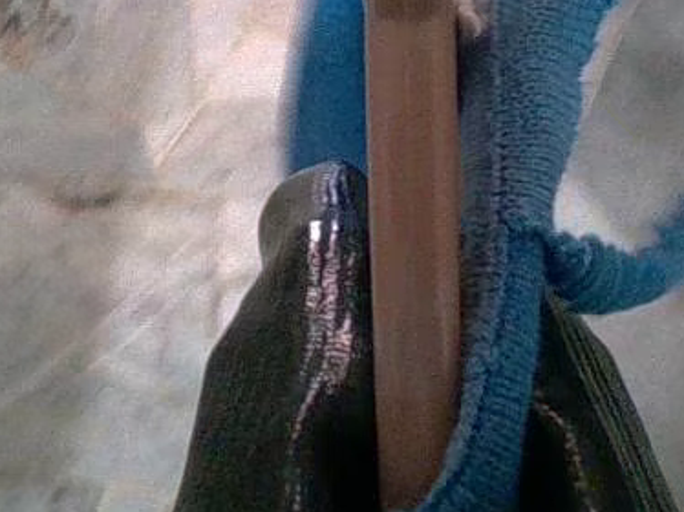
depth to the point at (x=181, y=83) = 88.1 cm
depth to the point at (x=41, y=229) = 85.7 cm
depth to the point at (x=414, y=191) = 6.2 cm
depth to the point at (x=589, y=441) = 5.9 cm
depth to the point at (x=394, y=196) = 6.2 cm
depth to the point at (x=664, y=176) = 73.5 cm
the point at (x=110, y=423) depth value = 77.0 cm
the point at (x=41, y=229) to the point at (x=589, y=441) dist = 88.0 cm
